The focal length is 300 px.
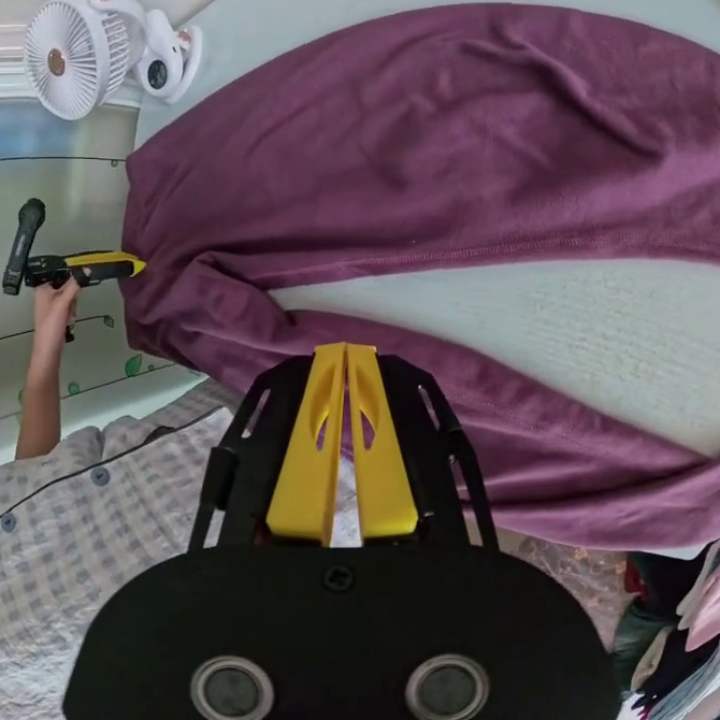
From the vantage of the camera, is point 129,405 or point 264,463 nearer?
point 264,463

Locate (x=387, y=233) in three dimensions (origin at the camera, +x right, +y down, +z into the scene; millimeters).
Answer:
(17, -76, 172)

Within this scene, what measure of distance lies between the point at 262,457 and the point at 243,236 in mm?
210

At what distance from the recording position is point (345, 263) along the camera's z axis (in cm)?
19.1

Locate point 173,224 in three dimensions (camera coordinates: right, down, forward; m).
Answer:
(-0.204, -0.147, 0.268)

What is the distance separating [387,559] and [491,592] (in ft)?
0.07

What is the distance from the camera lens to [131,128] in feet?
1.12

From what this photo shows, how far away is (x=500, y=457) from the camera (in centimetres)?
19.7

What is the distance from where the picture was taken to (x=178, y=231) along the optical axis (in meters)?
0.27

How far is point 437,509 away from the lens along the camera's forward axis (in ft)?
0.21

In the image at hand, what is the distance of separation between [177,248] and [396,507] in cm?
31.7

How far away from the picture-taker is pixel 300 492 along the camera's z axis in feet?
0.22

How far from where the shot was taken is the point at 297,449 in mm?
76

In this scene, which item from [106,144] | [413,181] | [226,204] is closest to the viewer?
[413,181]

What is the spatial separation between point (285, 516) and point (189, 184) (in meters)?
0.32

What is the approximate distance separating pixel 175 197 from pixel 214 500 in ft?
1.08

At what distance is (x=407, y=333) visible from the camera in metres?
0.20

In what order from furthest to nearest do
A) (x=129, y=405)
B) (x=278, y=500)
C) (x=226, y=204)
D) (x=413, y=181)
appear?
(x=129, y=405) > (x=226, y=204) > (x=413, y=181) > (x=278, y=500)

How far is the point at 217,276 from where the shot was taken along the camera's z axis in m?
0.23

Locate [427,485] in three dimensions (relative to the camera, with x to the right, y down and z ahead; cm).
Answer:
(1.6, 3.0, 6.8)

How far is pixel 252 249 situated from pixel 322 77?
150 mm

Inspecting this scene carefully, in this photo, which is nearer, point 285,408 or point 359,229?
point 285,408
